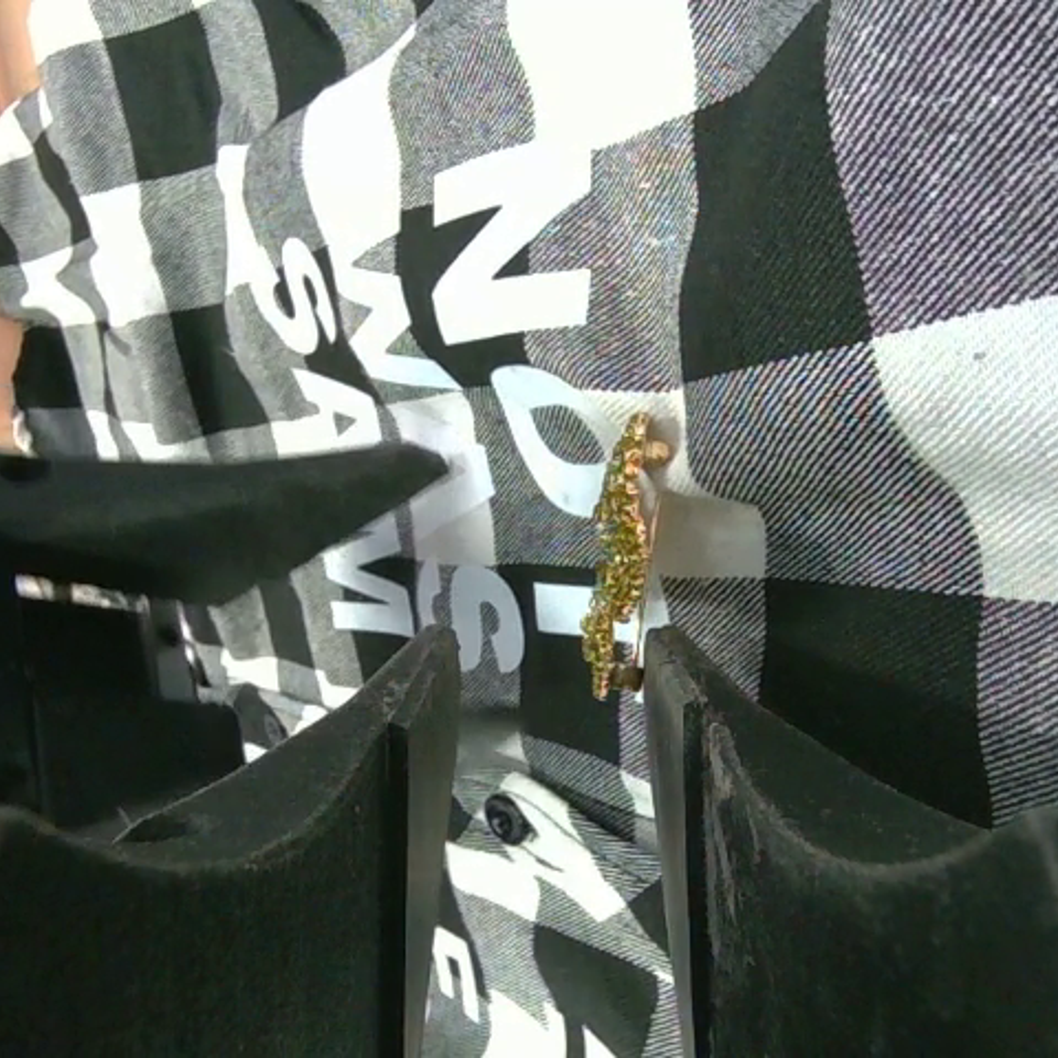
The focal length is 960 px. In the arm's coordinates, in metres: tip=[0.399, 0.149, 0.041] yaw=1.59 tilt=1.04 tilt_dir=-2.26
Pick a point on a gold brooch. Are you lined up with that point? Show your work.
Gold brooch: pixel (642, 452)
Spot straight below the gripper: (657, 610)
Offset right in the image ≈ -0.001 m
Offset up in the image ≈ 0.027 m
Image right, in the arm's axes = (cos(yaw), sin(yaw)) = (cos(1.59), sin(1.59)) = (-0.019, 1.000)
Image up, in the arm's axes = (-sin(yaw), cos(yaw)) = (-1.000, -0.019)
Move = offset right × image right + offset up × image up = -0.001 × (-0.019, 1.000) + 0.027 × (-1.000, -0.019) = (-0.027, -0.002) m
Goal = tip + move = (0.399, 0.149) + (-0.027, -0.002) = (0.372, 0.147) m
Length of the move = √((-0.027)² + (-0.002)²) = 0.027 m
Lined up (within 0.02 m)? 0.027 ≥ 0.02, so no
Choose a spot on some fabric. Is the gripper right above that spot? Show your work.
Fabric: pixel (1006, 265)
Spot straight below the gripper: (657, 610)
Offset right in the image ≈ 0.054 m
Offset up in the image ≈ 0.057 m
Image right, in the arm's axes = (cos(yaw), sin(yaw)) = (cos(1.59), sin(1.59)) = (-0.019, 1.000)
Image up, in the arm's axes = (-sin(yaw), cos(yaw)) = (-1.000, -0.019)
Move = offset right × image right + offset up × image up = 0.054 × (-0.019, 1.000) + 0.057 × (-1.000, -0.019) = (-0.058, 0.053) m
Goal = tip + move = (0.399, 0.149) + (-0.058, 0.053) = (0.341, 0.202) m
Length of the move = √((-0.058)² + 0.053²) = 0.079 m
Lined up (within 0.02 m)? 0.079 ≥ 0.02, so no
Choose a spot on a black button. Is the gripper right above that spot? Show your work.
Black button: pixel (505, 821)
Spot straight below the gripper: (657, 610)
Offset right in the image ≈ -0.046 m
Offset up in the image ≈ -0.065 m
Image right, in the arm's axes = (cos(yaw), sin(yaw)) = (cos(1.59), sin(1.59)) = (-0.019, 1.000)
Image up, in the arm's axes = (-sin(yaw), cos(yaw)) = (-1.000, -0.019)
Move = offset right × image right + offset up × image up = -0.046 × (-0.019, 1.000) + (-0.065) × (-1.000, -0.019) = (0.066, -0.045) m
Goal = tip + move = (0.399, 0.149) + (0.066, -0.045) = (0.465, 0.104) m
Length of the move = √(0.066² + (-0.045)²) = 0.080 m
Lined up (within 0.02 m)? 0.080 ≥ 0.02, so no
